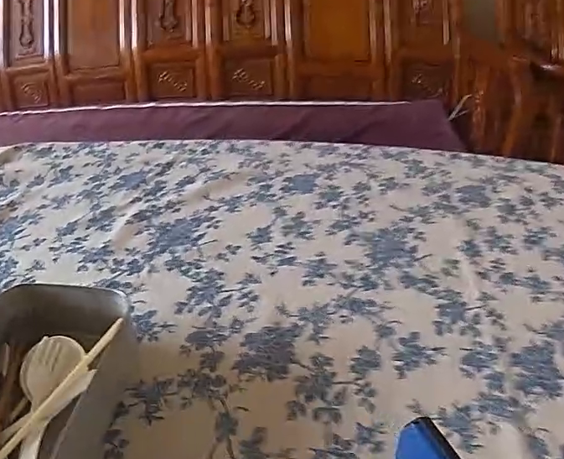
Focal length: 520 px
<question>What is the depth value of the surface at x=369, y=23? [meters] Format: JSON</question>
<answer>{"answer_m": 1.307}</answer>
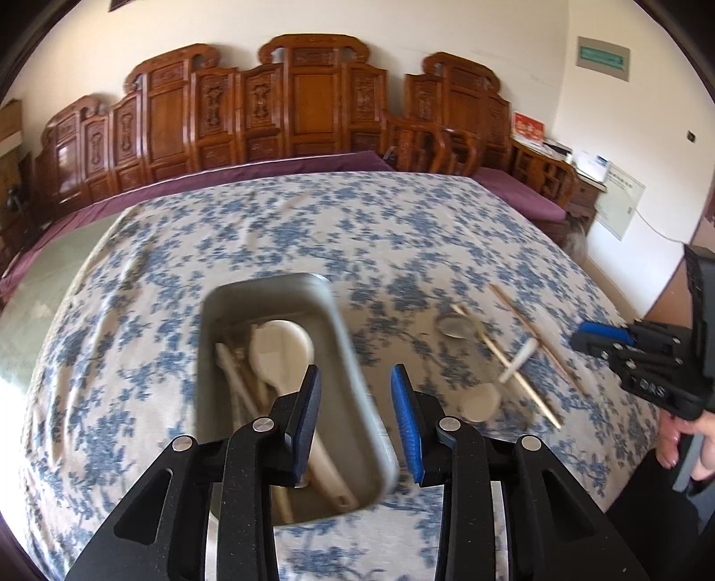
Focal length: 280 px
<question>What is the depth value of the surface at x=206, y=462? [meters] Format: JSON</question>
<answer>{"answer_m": 0.066}</answer>
